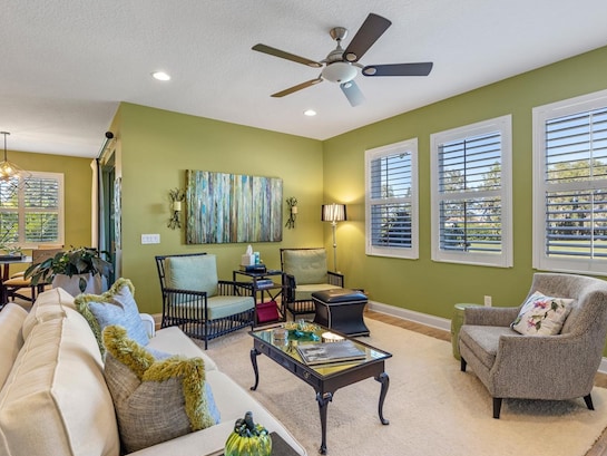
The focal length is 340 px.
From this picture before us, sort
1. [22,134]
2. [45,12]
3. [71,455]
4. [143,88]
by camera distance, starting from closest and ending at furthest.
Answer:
[71,455] → [45,12] → [143,88] → [22,134]

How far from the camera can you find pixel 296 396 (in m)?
2.54

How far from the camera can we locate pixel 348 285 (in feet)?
18.5

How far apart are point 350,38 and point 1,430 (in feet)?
10.1

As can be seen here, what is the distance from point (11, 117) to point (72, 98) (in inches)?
58.3

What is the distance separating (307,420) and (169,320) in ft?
7.11

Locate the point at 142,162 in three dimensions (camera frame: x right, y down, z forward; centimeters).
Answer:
(-207, -85, 445)

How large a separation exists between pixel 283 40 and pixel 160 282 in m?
2.98

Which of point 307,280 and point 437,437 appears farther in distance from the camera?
point 307,280

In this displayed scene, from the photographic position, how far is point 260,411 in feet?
4.93

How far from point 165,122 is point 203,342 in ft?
9.54

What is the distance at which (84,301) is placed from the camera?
73.8 inches

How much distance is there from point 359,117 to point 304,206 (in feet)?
5.91

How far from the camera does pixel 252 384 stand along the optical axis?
9.05 feet

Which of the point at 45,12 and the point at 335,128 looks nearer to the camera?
the point at 45,12

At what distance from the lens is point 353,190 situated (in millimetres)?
5464

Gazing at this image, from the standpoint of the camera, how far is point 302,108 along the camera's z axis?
4458 mm

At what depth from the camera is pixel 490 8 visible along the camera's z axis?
236 cm

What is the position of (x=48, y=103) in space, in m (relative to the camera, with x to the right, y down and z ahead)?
(-3.17, -1.56, 4.37)

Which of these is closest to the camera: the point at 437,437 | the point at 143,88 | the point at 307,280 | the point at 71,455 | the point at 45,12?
the point at 71,455

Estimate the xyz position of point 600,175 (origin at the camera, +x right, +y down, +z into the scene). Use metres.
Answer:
(2.64, -0.46, 2.84)

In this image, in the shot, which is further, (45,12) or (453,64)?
(453,64)

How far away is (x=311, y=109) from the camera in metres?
4.50
